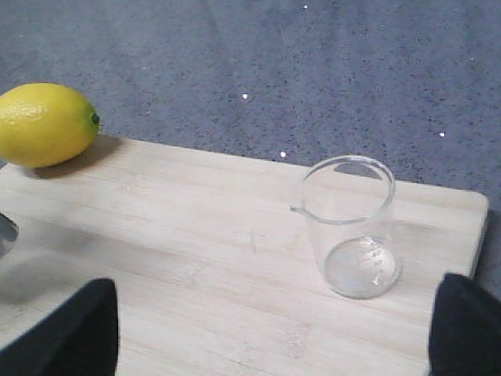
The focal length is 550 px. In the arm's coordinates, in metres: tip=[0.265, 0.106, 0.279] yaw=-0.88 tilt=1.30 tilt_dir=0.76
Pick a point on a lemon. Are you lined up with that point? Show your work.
Lemon: at (40, 124)
Going straight down, the gripper lands: below the image
Offset right in the image ~ -0.198 m
Offset up in the image ~ 0.272 m
Image right, in the arm's axes = (cos(yaw), sin(yaw)) = (cos(-0.88), sin(-0.88)) = (0.637, -0.771)
Image up, in the arm's axes = (-sin(yaw), cos(yaw)) = (0.771, 0.637)
Move = offset right * image right + offset up * image up = -0.198 * (0.637, -0.771) + 0.272 * (0.771, 0.637) = (0.084, 0.326) m
Goal = tip + move = (0.265, 0.106) + (0.084, 0.326) = (0.349, 0.432) m
Length of the move = sqrt(0.084**2 + 0.326**2) = 0.337 m
Lined up (within 0.02 m)? 0.337 >= 0.02, so no
